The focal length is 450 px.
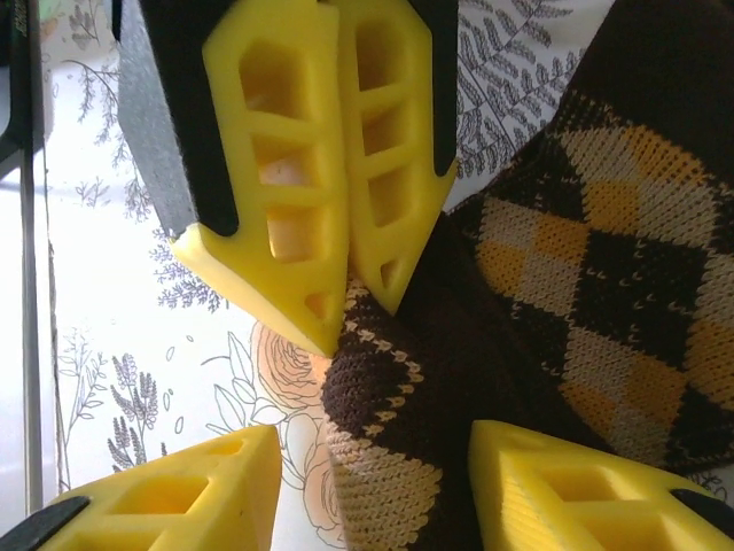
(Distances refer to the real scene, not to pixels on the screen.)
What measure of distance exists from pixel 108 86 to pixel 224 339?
15.1cm

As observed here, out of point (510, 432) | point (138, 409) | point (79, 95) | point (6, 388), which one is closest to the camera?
point (510, 432)

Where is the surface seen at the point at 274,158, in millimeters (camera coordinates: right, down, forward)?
(-16, -19, 73)

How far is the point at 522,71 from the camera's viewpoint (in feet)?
0.421

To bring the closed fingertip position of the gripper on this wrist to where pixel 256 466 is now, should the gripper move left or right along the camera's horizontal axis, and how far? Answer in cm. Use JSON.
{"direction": "left", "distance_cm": 2.1}

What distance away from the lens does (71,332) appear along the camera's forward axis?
0.180 m

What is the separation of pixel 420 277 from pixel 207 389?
0.279 ft

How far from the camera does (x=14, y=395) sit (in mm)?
185

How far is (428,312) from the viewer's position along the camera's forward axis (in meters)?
0.097

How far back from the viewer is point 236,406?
0.140 metres

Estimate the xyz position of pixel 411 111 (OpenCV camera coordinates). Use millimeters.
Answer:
(7, -29, 80)

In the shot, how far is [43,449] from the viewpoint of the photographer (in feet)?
0.559

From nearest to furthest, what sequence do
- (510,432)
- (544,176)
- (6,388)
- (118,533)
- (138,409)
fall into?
(118,533), (510,432), (544,176), (138,409), (6,388)

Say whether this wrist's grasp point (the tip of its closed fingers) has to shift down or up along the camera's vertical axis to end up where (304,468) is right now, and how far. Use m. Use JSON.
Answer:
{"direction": "down", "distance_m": 0.019}

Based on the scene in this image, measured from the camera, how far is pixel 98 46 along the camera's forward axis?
0.741ft

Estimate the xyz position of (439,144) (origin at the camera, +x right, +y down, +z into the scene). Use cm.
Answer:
(1.3, -2.5, 8.5)

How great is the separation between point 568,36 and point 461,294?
0.272ft

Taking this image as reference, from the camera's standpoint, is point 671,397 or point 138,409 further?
point 138,409

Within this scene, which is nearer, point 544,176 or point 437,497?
point 437,497

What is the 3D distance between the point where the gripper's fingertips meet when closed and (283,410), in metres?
0.048

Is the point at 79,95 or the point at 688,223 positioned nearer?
the point at 688,223

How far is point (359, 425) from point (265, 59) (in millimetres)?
61

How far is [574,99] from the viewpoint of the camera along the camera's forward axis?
4.22 inches

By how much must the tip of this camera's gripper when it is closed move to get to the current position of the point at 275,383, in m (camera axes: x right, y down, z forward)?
(-0.030, -0.003, 0.043)

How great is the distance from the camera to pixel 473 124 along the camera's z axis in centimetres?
13.1

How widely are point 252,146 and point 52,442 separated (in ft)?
0.555
